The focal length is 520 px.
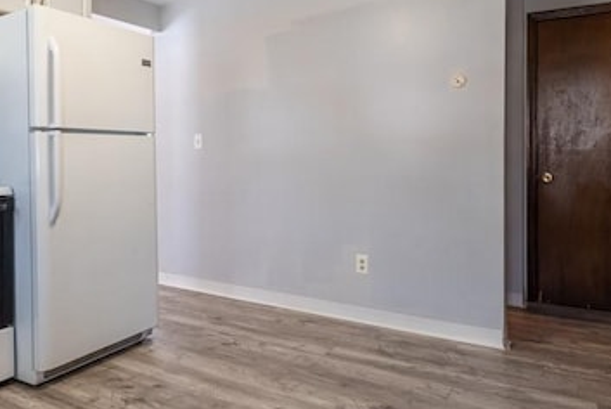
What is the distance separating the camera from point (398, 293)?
3289 mm

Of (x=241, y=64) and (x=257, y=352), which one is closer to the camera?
(x=257, y=352)

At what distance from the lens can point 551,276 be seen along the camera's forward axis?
3907mm

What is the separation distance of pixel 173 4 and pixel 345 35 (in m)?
1.55

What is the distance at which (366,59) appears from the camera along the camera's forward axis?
10.6ft

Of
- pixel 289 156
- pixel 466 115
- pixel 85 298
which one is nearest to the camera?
pixel 85 298

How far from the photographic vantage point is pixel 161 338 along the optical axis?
303 cm

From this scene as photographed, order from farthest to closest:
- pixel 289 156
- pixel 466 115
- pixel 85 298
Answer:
pixel 289 156 → pixel 466 115 → pixel 85 298

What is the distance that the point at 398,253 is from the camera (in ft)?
10.7

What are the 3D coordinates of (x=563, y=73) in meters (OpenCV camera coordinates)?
(1.80, -0.93, 3.72)

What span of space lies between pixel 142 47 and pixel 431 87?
5.49ft

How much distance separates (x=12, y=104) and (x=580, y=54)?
3587mm

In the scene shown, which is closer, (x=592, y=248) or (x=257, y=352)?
(x=257, y=352)

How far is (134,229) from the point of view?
2.75m

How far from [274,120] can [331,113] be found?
44cm

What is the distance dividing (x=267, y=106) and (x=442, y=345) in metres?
1.87

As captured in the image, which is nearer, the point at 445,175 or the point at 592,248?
the point at 445,175

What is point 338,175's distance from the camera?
3393 millimetres

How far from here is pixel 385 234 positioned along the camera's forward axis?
3293mm

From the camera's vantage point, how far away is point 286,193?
359 centimetres

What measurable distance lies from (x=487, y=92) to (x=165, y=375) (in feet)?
7.40

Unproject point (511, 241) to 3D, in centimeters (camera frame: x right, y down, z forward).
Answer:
(148, 25, 394)

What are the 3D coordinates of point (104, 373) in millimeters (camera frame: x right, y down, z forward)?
(-990, 819, 2547)
